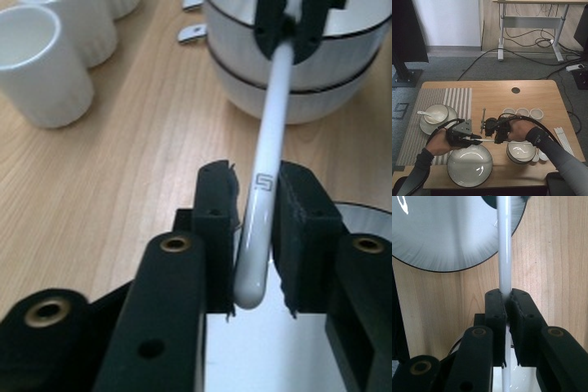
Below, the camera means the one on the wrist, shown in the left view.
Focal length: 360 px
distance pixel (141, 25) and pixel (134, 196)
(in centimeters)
~18.3 centimeters.
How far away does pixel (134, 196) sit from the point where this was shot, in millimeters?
~257 millimeters.
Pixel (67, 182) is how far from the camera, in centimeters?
~27.0 centimeters.
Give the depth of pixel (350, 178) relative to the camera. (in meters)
~0.242 meters.
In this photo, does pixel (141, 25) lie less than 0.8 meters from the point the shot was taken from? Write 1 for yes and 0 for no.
1
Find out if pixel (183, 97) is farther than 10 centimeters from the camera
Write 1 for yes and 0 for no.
1
